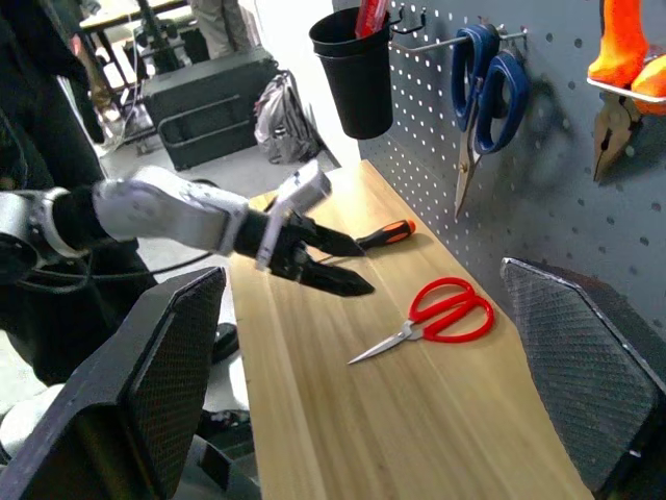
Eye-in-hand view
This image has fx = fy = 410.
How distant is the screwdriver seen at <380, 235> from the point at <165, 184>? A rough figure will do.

around 31 cm

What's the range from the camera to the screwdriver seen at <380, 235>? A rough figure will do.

around 57 cm

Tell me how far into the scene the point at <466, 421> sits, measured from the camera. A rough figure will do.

around 36 cm

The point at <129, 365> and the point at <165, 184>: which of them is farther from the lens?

the point at <165, 184>

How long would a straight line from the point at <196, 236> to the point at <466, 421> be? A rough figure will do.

around 29 cm

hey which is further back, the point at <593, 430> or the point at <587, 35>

the point at <587, 35>

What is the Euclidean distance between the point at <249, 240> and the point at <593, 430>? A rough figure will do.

around 33 cm

